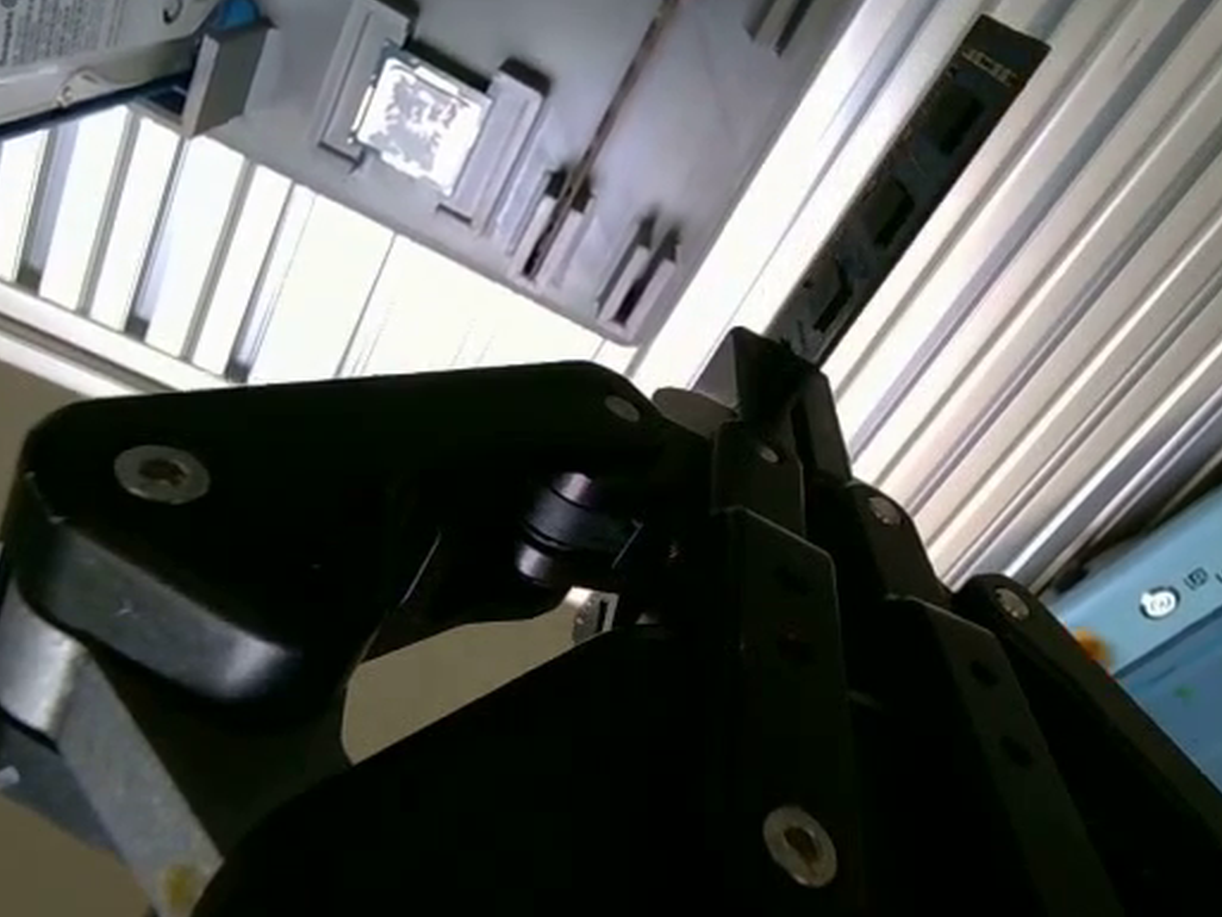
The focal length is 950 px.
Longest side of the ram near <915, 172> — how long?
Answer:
5.7 centimeters
